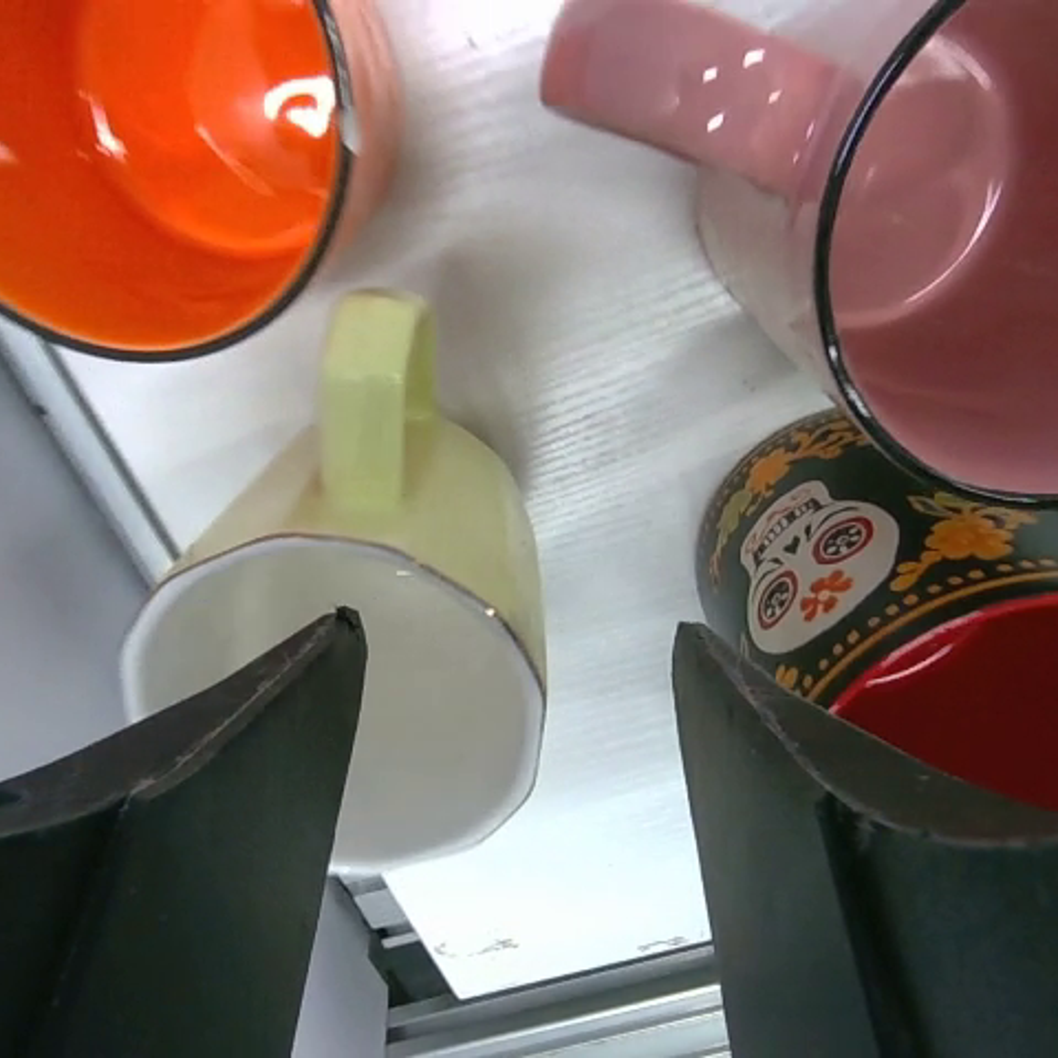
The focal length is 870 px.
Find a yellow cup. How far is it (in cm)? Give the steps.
Pixel: (386, 512)
Edges: (241, 496), (543, 691)
Span in pixels = √((543 − 241)² + (691 − 496)²) = 359 px
Physical span ≈ 7.4 cm
Depth = focal length × physical span ÷ span in pixels = 870 × 7.4 ÷ 359 = 17.9 cm
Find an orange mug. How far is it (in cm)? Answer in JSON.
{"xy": [137, 175], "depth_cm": 21.8}
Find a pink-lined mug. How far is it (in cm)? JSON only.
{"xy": [975, 203], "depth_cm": 22.4}
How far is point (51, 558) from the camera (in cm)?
28.0
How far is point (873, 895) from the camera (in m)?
0.06
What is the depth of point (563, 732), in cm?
31.4
